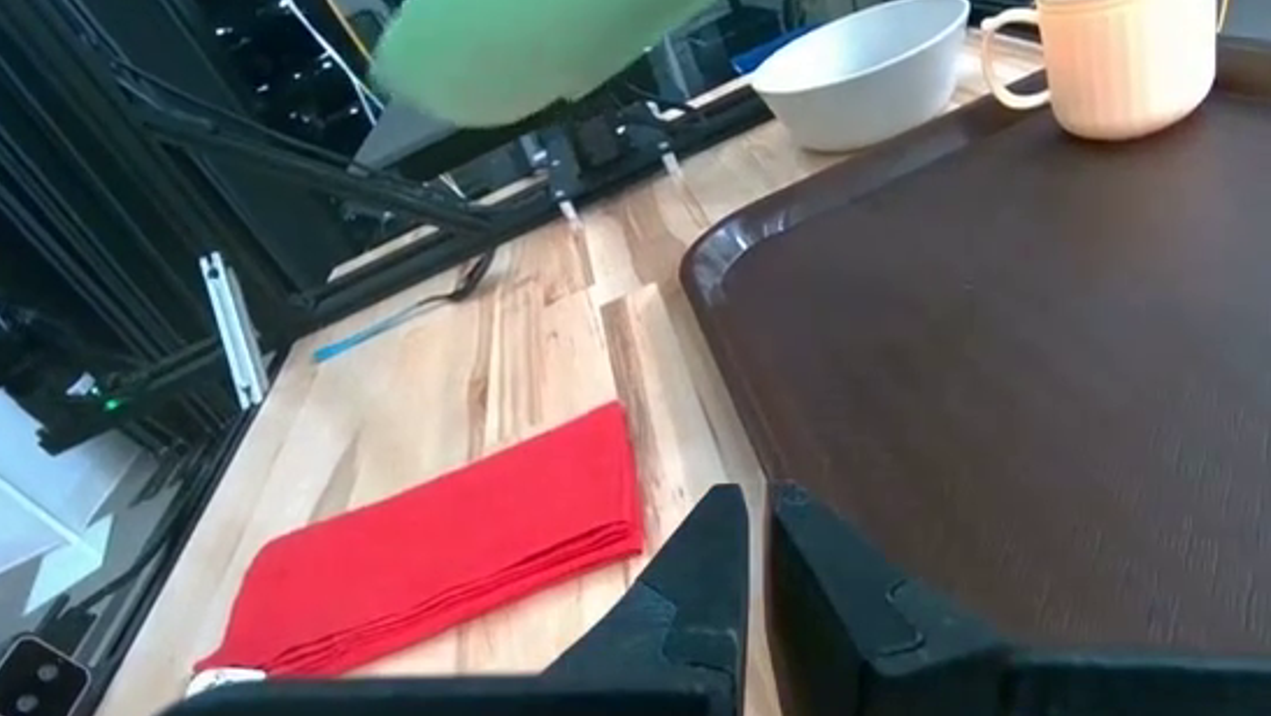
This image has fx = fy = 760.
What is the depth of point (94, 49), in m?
0.61
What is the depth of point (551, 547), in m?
0.35
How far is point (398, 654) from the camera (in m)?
0.34
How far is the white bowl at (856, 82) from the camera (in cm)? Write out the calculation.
Physical span ≈ 14.1 cm
Edge pixels: (774, 114), (962, 39)
Span in pixels = √((962 − 774)² + (114 − 39)²) = 202 px
Depth = focal length × physical span ÷ span in pixels = 760 × 14.1 ÷ 202 = 53.0 cm
